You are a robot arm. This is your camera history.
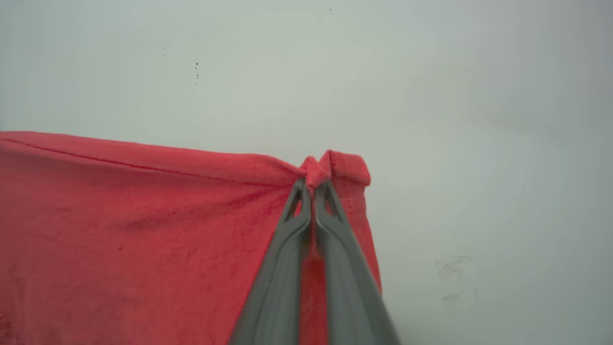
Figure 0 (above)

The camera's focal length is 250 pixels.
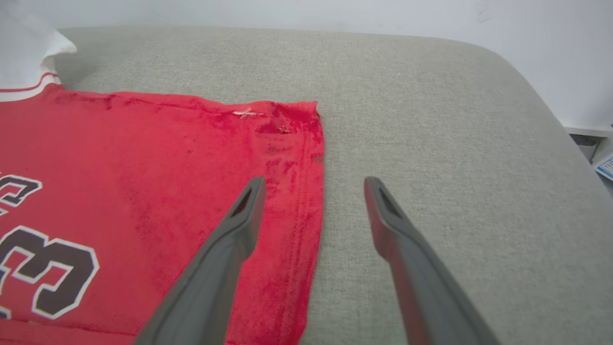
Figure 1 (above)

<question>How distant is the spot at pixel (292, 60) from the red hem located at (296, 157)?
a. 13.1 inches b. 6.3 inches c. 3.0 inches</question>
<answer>b</answer>
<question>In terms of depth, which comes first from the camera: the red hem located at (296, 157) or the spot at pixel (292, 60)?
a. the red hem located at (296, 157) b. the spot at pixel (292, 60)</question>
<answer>a</answer>
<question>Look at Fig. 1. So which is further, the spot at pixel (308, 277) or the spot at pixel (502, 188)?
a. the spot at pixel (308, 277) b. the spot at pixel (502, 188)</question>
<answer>b</answer>
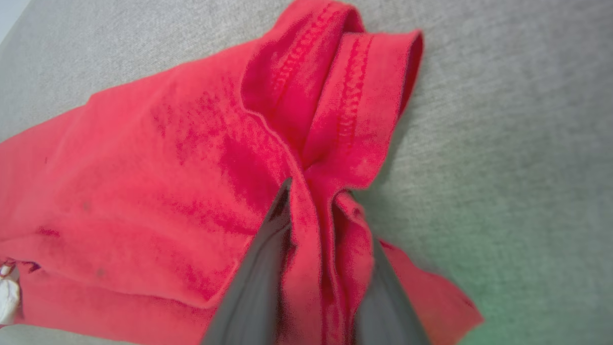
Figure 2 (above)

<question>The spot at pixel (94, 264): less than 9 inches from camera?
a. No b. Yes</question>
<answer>b</answer>
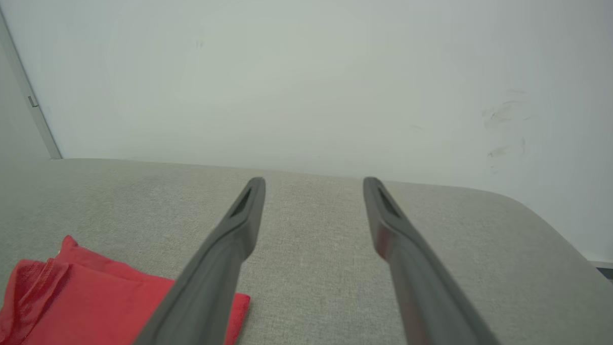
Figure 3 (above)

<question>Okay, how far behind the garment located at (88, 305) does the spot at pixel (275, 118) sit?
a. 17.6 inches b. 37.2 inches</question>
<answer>a</answer>
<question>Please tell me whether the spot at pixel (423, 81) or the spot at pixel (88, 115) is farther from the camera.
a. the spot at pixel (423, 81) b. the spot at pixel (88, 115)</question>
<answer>b</answer>
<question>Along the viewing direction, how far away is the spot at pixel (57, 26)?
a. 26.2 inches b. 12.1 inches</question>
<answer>a</answer>
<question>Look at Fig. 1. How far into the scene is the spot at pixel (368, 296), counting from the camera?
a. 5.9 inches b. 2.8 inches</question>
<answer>a</answer>
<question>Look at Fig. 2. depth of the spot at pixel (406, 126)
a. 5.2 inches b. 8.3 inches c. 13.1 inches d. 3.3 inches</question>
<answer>d</answer>
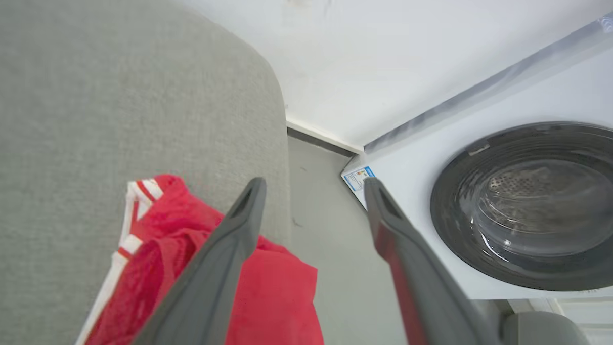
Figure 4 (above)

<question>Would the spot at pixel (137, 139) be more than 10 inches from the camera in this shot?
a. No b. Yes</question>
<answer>a</answer>
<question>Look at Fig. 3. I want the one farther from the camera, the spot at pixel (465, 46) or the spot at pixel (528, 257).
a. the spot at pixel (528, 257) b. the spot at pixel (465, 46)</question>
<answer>b</answer>
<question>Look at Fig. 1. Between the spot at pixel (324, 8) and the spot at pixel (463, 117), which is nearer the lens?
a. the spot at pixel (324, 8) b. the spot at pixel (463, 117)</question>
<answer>b</answer>
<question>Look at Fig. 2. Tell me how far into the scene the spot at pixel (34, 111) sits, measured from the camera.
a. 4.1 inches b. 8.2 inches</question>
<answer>b</answer>
